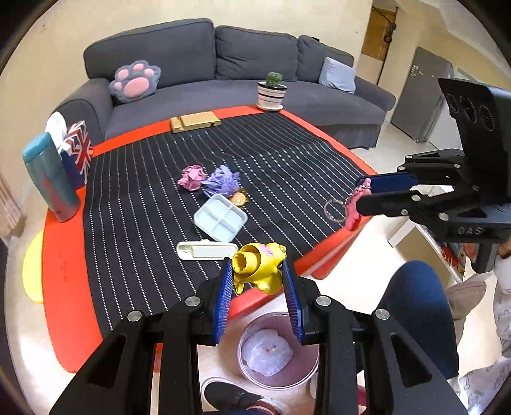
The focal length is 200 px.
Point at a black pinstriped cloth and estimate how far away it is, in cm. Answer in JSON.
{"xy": [287, 153], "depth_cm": 41.1}
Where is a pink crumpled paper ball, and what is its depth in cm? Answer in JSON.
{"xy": [192, 177], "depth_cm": 28.2}
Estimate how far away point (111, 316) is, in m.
0.163
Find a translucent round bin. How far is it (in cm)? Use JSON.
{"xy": [278, 346], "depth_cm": 52.9}
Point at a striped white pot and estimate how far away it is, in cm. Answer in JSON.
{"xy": [271, 95], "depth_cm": 53.2}
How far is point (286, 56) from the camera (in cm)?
106.3
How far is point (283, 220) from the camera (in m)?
0.292
